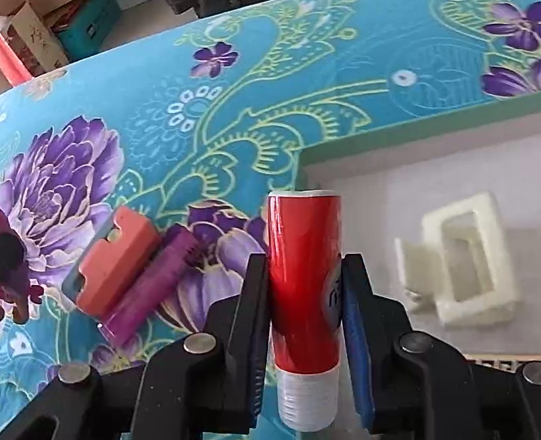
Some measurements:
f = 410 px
As far as I can tell, the point at (120,123) is 32.1 centimetres from the camera.
Of the two, the point at (385,310) and the point at (436,244), the farther is the point at (436,244).
When the point at (293,272) and the point at (536,353) are compared by distance to the camera, the closer is the point at (293,272).
The depth of the point at (49,137) exceeds that of the point at (319,42) by 7.5 centimetres.
A string stretched from the point at (319,42) to the point at (385,310) would measure 24.3 centimetres.
